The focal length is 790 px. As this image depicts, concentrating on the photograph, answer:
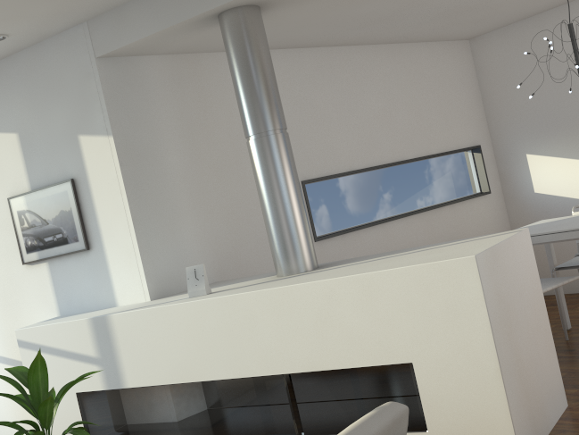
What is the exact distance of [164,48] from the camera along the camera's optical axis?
14.6 ft

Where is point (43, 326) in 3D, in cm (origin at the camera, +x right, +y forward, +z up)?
(-135, 435, -60)

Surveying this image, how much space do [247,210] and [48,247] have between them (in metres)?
1.20

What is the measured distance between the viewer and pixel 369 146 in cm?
563

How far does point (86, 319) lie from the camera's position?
4.16 m

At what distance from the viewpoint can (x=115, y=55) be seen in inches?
172

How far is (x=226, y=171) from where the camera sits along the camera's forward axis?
4.78 meters

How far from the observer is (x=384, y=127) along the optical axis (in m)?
5.75

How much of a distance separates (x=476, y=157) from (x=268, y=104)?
10.0ft

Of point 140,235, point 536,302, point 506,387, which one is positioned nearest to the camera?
point 506,387

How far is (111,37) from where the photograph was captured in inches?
166

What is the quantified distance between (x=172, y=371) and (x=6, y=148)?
185 centimetres

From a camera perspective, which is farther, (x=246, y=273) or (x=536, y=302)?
(x=246, y=273)

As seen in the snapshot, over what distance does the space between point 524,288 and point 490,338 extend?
1.64ft

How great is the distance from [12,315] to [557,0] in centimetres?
432

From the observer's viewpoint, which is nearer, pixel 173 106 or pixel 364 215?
pixel 173 106

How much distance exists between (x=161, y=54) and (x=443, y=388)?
2.56 m

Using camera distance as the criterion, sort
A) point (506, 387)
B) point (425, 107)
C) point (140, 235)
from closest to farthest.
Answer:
point (506, 387) < point (140, 235) < point (425, 107)

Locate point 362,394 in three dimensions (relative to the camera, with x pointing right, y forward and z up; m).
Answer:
(0.31, 3.34, -0.75)

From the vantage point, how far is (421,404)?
3.20 metres

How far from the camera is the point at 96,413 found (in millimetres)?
4241

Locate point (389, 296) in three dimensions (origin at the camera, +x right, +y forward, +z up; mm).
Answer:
(406, 3211, -319)
